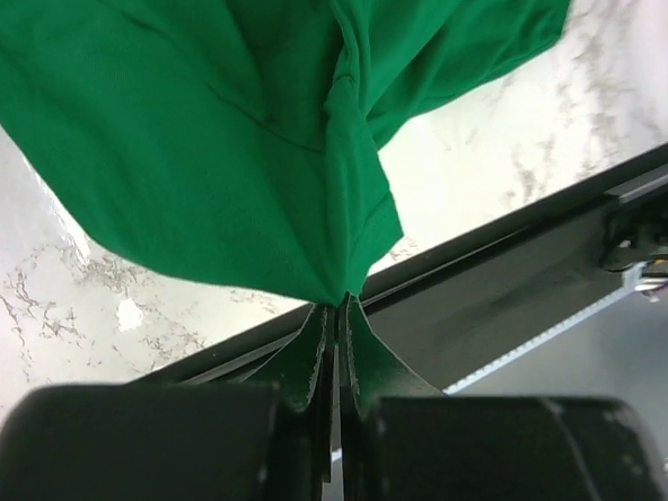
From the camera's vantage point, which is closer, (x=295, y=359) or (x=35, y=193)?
(x=295, y=359)

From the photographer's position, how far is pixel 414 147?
326mm

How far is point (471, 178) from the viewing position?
358mm

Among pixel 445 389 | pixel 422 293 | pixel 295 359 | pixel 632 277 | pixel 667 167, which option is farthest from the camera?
pixel 632 277

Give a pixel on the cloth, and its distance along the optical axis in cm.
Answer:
(200, 121), 22.4 cm

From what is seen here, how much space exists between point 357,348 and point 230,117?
171 mm

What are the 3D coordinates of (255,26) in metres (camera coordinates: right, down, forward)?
(-0.040, -0.113, 0.222)

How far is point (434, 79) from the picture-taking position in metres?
0.300

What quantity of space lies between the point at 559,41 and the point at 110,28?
30.8 cm

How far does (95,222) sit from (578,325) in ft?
1.567

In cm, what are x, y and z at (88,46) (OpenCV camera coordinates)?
(-11.3, -9.4, 20.3)

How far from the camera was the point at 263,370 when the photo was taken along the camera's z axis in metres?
0.085

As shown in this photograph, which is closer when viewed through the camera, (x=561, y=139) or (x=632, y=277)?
(x=561, y=139)

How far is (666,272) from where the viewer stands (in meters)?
0.520

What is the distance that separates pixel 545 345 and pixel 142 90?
0.446 meters

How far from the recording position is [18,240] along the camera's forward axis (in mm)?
241

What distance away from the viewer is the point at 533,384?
1.583 ft

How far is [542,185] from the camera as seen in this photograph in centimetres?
39.5
